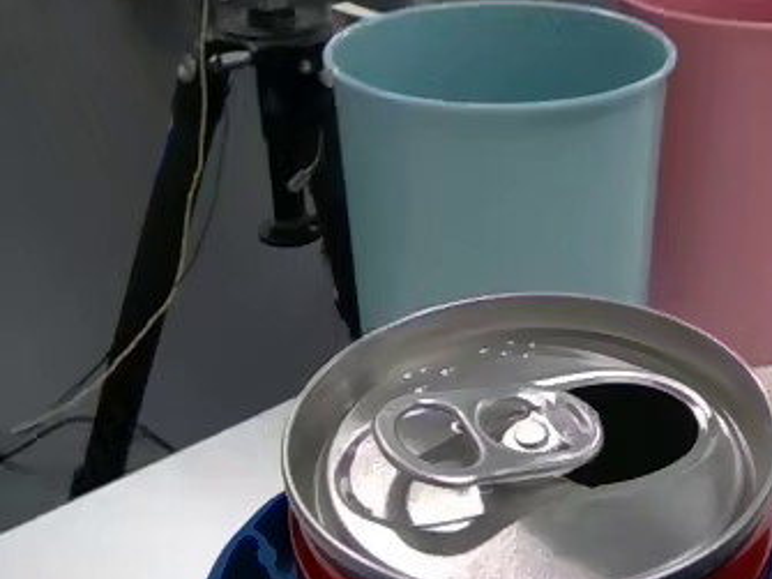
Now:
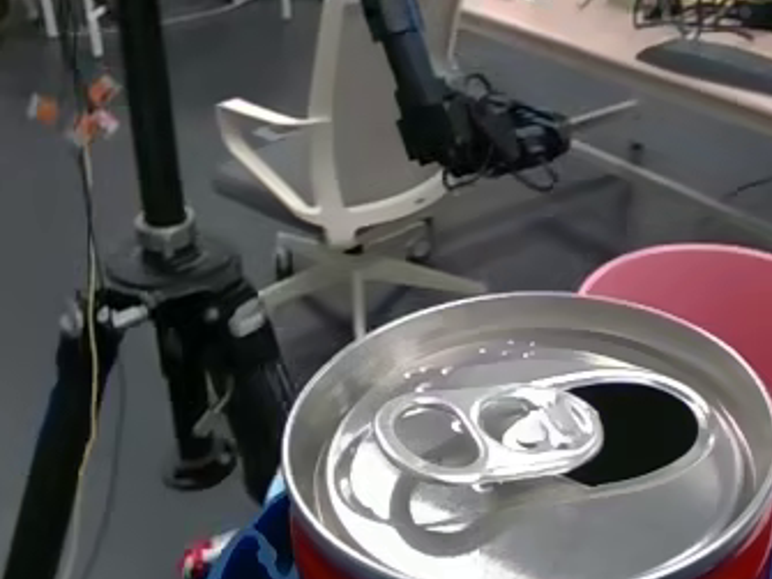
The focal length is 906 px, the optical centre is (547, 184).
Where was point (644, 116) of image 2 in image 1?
hidden
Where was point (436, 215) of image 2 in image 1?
hidden
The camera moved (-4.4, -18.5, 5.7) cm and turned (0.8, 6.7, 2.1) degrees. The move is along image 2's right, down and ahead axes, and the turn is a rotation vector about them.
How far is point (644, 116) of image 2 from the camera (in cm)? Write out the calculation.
In image 1: hidden, so can't triangulate
Estimated depth ~ 388.6 cm
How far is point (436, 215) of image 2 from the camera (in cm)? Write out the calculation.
In image 1: hidden, so can't triangulate
Estimated depth ~ 299.1 cm
